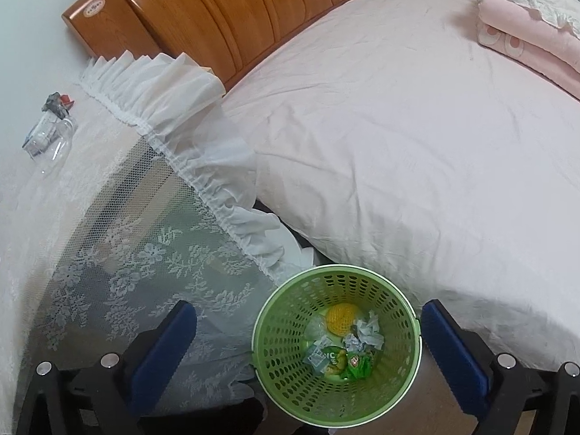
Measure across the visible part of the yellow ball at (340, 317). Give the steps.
Actual size ≈ 6.8 cm
Endpoints: (327, 311), (353, 323)
Apparent size = √((353 - 327)² + (323 - 311)²) = 29 px
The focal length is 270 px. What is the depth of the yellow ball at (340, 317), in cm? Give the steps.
Distance from the camera = focal length · actual size / apparent size = 270 · 6.8 / 29 = 63.3 cm
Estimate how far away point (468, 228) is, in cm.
44.1
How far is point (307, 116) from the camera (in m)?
0.609
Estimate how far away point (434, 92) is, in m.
0.592
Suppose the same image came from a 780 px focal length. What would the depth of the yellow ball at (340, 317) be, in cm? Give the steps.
Distance from the camera = focal length · actual size / apparent size = 780 · 6.8 / 29 = 182.9 cm
